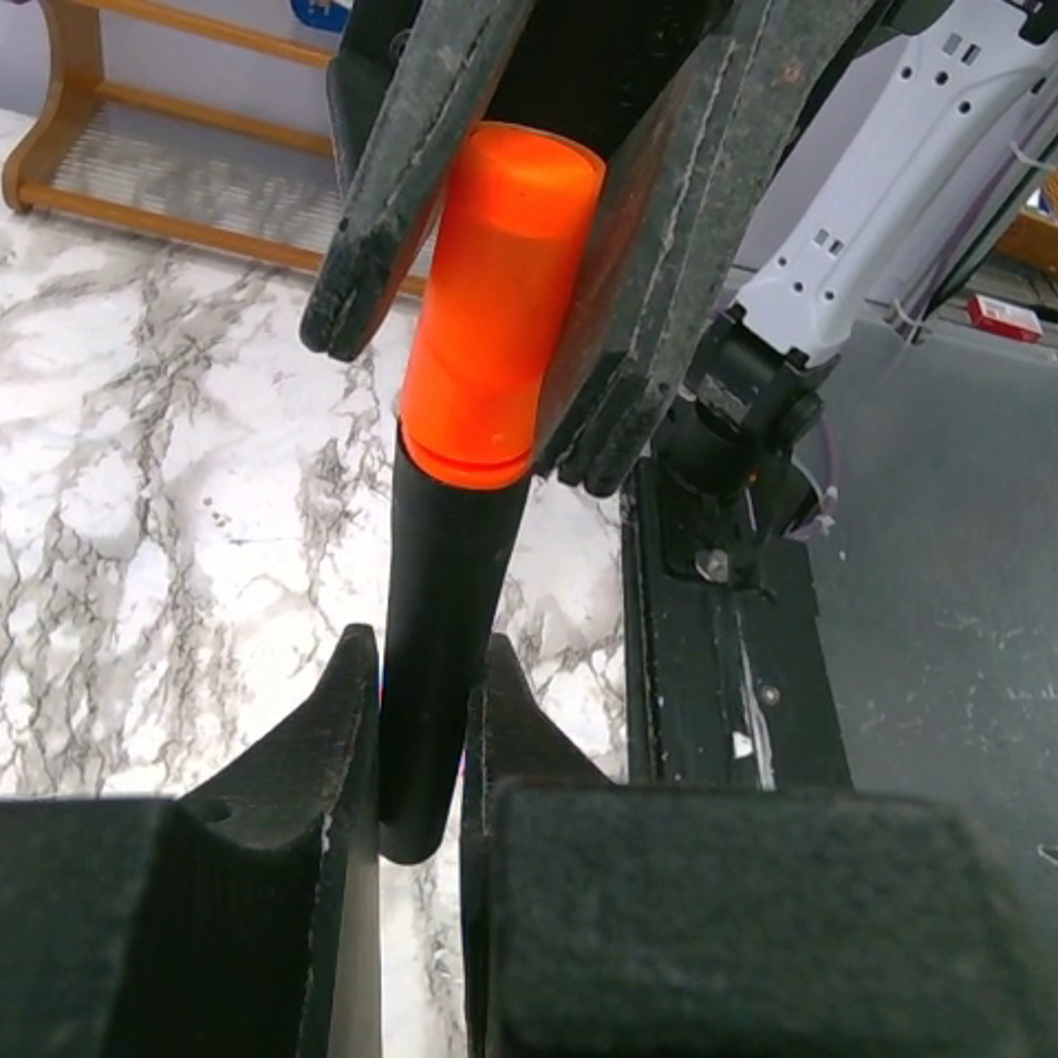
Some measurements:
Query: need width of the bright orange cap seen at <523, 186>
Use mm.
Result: 14 mm
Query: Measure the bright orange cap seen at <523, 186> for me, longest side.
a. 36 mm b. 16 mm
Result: a
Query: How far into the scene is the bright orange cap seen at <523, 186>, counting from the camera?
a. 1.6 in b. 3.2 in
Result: b
